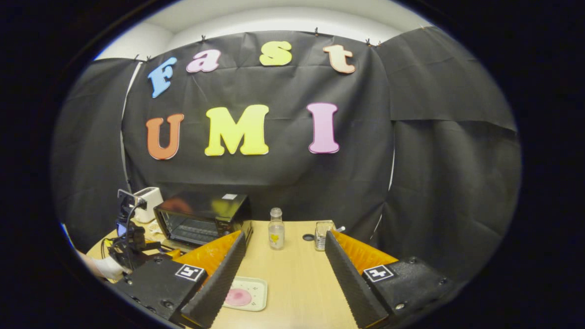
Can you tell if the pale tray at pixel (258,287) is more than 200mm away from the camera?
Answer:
yes
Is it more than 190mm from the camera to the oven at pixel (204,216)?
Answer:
yes
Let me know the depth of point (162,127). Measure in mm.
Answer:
About 657mm from the camera.
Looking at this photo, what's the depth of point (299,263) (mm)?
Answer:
Approximately 429mm.
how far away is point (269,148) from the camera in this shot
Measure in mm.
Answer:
The depth is 760mm.
